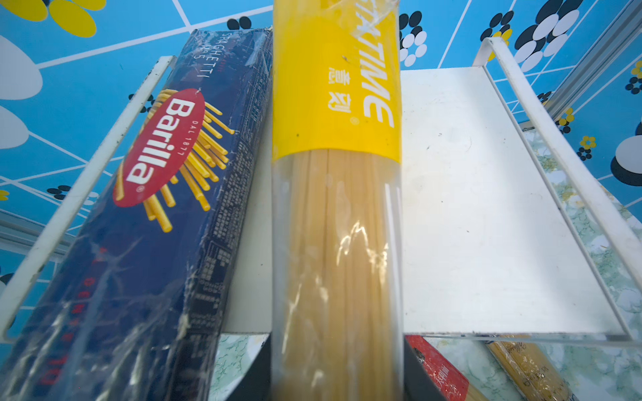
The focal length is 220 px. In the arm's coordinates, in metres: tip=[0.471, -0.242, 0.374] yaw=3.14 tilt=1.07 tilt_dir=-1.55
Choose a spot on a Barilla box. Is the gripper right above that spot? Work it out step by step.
Barilla box: pixel (119, 337)
Going straight down, the gripper lands at: (335, 321)
Error right in the image ≈ -0.072 m
Error up in the image ≈ -0.007 m
Image right, in the arm's axes = (cos(yaw), sin(yaw)) = (cos(3.14), sin(3.14)) = (-1.000, 0.002)
Image up, in the arm's axes = (-sin(yaw), cos(yaw)) = (-0.002, -1.000)
Move = error right × image right + error up × image up = -0.072 × (-1.000, 0.002) + (-0.007) × (-0.002, -1.000) = (0.072, 0.007) m
New position = tip + move = (0.471, -0.242) + (0.072, 0.007) = (0.543, -0.235) m
Distance to move = √(0.072² + 0.007²) = 0.072 m
Lined up (within 0.02 m)? 0.072 ≥ 0.02, so no
